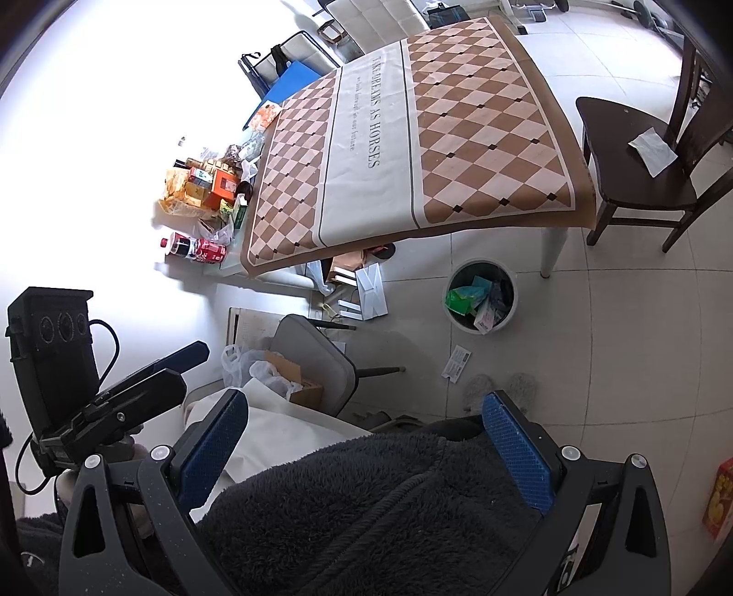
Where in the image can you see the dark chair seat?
(615, 164)

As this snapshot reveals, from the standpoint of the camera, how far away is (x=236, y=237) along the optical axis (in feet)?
2.696

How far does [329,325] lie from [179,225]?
0.778 m

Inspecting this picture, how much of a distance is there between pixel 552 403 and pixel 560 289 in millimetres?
431

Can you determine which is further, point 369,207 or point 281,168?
point 281,168

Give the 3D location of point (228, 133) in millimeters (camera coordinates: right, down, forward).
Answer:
(-600, -780, 962)

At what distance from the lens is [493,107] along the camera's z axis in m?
0.420

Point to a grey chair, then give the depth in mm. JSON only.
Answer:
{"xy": [316, 361], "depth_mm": 948}

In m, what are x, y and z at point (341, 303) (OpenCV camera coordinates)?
(-0.107, -0.031, 1.282)

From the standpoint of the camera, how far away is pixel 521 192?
15.46 inches

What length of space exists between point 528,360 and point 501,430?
3.334 feet

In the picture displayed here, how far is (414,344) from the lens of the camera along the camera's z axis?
1202 mm

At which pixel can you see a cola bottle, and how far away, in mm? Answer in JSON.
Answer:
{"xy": [195, 247], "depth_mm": 796}

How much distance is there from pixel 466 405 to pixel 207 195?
4.098 feet

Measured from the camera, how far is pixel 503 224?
45.6 cm

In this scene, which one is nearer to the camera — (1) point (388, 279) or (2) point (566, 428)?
(2) point (566, 428)

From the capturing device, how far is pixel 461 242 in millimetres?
1142

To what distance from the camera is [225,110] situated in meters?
0.918

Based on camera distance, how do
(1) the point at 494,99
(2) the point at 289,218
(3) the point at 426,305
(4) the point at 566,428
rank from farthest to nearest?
(3) the point at 426,305
(4) the point at 566,428
(2) the point at 289,218
(1) the point at 494,99

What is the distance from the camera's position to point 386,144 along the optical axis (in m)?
0.550
